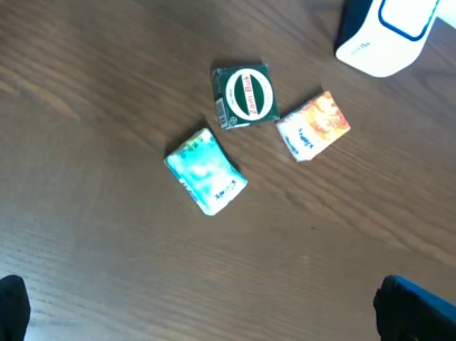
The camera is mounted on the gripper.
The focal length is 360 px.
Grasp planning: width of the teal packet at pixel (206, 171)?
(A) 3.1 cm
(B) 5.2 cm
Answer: (B) 5.2 cm
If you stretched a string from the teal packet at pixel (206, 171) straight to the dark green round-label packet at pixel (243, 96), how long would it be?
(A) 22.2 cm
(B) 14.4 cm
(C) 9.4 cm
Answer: (C) 9.4 cm
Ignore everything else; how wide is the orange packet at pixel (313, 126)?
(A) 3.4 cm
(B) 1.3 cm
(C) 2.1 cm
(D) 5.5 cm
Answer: (D) 5.5 cm
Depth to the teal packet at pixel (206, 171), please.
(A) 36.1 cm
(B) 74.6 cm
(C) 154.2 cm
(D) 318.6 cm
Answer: (A) 36.1 cm
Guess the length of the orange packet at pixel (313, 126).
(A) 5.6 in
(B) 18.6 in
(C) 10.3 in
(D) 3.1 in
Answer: (D) 3.1 in
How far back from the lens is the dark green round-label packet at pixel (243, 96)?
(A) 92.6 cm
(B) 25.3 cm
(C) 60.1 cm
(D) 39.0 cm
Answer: (D) 39.0 cm
